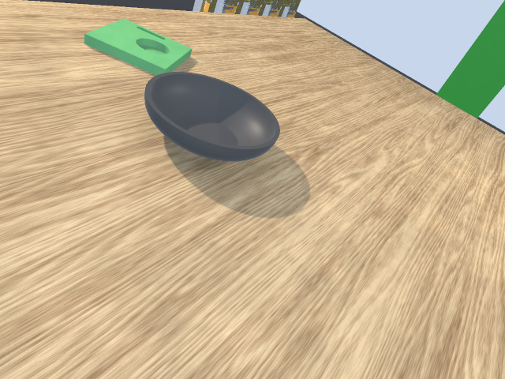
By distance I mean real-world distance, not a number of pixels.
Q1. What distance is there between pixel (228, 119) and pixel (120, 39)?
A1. 20 centimetres.

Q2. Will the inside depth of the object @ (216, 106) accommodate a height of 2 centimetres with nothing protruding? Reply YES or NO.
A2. YES.

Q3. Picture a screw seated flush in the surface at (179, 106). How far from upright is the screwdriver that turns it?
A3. 30 degrees.

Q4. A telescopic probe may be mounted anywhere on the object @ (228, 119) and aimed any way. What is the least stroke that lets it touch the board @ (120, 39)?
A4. 6 centimetres.

